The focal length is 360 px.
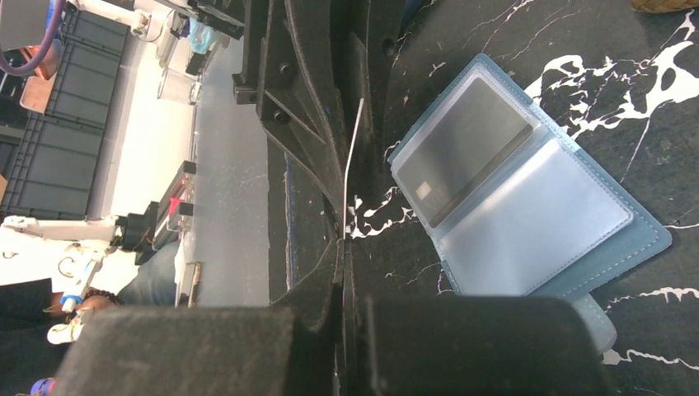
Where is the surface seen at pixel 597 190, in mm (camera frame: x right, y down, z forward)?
(113, -5, 161)

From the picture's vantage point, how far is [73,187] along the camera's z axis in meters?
1.982

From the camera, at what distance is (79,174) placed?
79.61 inches

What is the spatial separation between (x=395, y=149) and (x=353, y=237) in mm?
87

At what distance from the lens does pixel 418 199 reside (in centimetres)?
24.7

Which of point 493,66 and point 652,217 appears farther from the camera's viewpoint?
point 493,66

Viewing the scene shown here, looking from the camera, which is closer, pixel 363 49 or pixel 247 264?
pixel 363 49

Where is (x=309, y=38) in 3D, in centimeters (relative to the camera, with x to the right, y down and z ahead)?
(-1.8, -7.1, 15.6)

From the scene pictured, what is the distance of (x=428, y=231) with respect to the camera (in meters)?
0.240

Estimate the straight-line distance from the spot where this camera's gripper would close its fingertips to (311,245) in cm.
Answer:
23.4

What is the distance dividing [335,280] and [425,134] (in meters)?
0.174

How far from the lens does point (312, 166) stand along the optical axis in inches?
7.67

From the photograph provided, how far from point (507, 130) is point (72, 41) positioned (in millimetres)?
2970

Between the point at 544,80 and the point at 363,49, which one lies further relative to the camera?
the point at 544,80

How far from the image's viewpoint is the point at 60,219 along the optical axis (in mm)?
1894

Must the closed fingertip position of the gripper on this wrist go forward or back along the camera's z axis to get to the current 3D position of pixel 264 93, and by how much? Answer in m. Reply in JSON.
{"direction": "forward", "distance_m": 0.042}

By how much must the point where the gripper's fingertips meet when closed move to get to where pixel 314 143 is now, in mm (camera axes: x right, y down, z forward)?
(-11, -48, 41)

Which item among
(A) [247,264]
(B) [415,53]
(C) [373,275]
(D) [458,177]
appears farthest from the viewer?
(A) [247,264]

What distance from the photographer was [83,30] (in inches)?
92.44

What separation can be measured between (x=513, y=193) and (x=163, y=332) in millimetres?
196

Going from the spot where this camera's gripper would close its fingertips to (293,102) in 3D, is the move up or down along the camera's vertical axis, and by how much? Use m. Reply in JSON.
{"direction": "up", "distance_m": 0.070}

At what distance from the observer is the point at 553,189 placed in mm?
178

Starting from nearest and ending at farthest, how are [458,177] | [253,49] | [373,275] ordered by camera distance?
[373,275]
[253,49]
[458,177]

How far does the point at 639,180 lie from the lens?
161mm

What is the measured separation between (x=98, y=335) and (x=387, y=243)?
25.8cm

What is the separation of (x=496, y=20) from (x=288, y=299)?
240 millimetres

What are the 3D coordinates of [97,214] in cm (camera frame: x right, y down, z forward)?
(-142.6, 7.5, 199.9)
